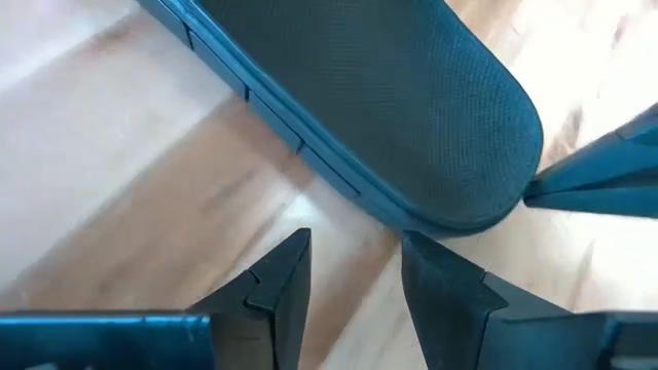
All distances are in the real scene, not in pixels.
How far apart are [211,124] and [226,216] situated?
0.032m

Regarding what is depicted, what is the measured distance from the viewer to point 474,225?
0.123 meters

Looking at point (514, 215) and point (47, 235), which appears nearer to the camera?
point (47, 235)

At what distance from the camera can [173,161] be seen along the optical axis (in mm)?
106

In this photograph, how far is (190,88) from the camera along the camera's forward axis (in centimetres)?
11.5

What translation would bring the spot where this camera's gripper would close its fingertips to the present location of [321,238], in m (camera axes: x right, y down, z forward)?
(-0.014, -0.001, 0.010)

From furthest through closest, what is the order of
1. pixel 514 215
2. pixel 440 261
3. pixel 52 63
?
pixel 514 215
pixel 52 63
pixel 440 261

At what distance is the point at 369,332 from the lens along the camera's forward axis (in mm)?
116

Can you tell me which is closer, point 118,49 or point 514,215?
point 118,49

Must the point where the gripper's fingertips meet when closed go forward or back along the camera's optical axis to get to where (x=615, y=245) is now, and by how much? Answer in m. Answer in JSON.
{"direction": "forward", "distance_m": 0.068}

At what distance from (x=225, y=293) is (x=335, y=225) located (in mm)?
64

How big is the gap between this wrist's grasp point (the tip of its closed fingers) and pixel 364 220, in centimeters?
1.9

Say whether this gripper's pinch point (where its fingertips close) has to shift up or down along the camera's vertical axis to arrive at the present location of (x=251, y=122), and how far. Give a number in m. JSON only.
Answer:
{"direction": "up", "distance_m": 0.042}

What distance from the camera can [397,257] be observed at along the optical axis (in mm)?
128

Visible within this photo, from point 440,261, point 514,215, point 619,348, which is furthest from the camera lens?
point 514,215

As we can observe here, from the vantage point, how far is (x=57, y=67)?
0.330 feet

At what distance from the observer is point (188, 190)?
0.347 ft

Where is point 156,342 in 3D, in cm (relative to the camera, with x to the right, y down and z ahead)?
(-1.8, 1.6, 3.4)

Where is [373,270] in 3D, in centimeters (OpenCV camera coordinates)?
(1.6, 3.1, 12.3)

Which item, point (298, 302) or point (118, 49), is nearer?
point (298, 302)

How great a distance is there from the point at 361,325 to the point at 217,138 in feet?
0.268

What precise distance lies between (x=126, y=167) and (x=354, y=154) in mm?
71

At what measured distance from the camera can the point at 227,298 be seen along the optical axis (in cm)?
6.1

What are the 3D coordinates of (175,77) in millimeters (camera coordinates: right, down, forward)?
(-54, -38, 114)

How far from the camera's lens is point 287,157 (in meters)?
0.122

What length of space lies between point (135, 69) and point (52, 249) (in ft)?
0.197
